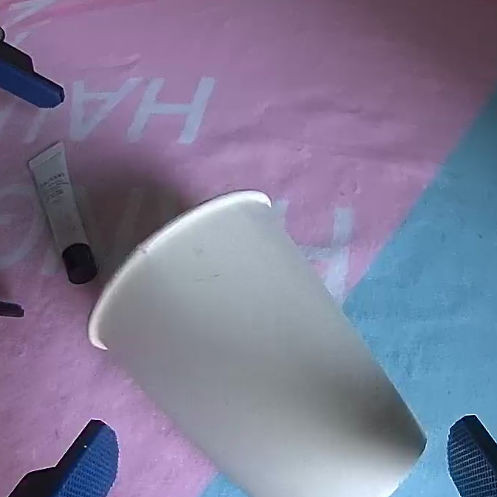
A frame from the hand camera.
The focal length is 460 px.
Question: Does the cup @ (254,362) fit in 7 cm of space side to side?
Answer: Yep.

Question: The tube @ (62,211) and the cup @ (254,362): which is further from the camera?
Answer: The tube.

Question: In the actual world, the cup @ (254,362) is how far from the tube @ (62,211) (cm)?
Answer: Roughly 13.2 cm.

